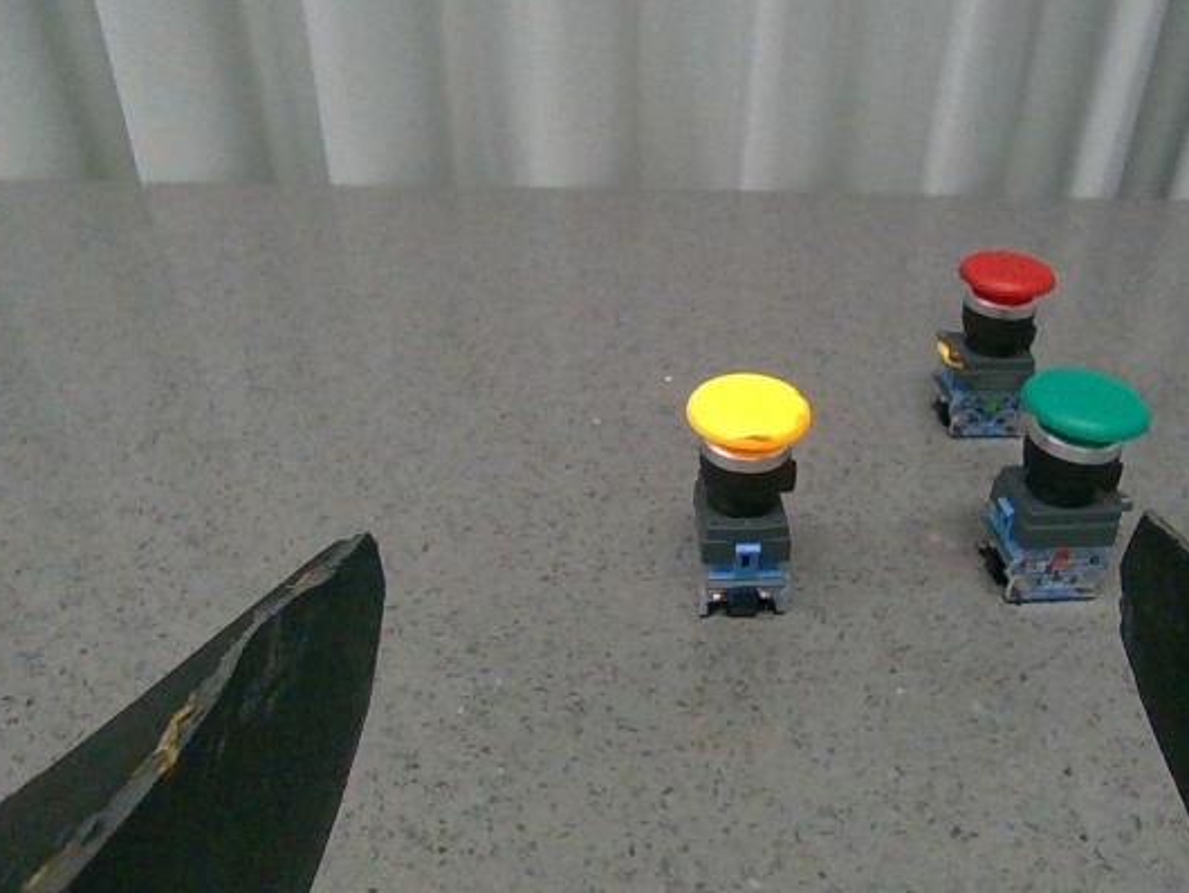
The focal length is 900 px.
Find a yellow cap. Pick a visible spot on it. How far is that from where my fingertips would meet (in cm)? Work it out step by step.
Where the fingertips would meet: at (745, 530), depth ≈ 10.2 cm
Yellow cap: at (741, 411), depth ≈ 27.3 cm
Forward = object depth - fingertip depth = 27.3 - 10.2 = 17.1 cm
Right of the fingertips ≈ 1.6 cm
Down from the fingertips ≈ -0.5 cm
Straight-line distance = √(forward² + right² + down²) = √(17.1² + 1.6² + (-0.5)²) = 17.2 cm
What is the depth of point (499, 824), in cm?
23.1
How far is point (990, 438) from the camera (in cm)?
39.1
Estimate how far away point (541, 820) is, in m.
0.232
